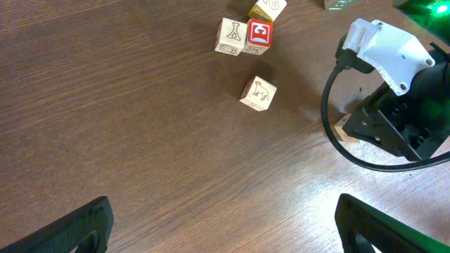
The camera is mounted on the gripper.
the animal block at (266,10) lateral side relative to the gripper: Right
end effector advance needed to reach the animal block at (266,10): 23.5 centimeters
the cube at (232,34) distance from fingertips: 21.8 centimeters
